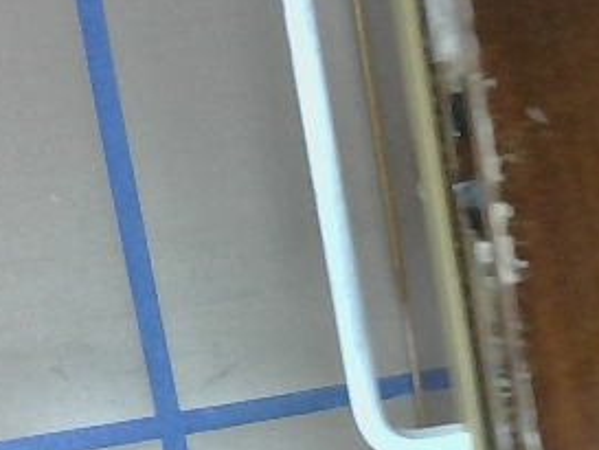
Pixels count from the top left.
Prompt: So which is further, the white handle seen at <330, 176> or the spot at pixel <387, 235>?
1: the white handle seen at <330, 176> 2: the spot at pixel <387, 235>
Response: 2

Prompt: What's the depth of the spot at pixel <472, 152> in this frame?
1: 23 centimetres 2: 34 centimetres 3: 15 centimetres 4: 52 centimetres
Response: 1

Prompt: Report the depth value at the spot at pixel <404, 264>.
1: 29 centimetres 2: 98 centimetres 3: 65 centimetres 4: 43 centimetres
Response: 4

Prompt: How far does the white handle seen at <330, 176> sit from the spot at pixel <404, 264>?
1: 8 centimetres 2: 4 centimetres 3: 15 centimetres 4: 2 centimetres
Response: 3

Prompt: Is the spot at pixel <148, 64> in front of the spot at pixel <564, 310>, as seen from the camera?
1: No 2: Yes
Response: 1

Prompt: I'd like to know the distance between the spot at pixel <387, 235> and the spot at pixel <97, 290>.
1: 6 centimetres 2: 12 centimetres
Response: 2

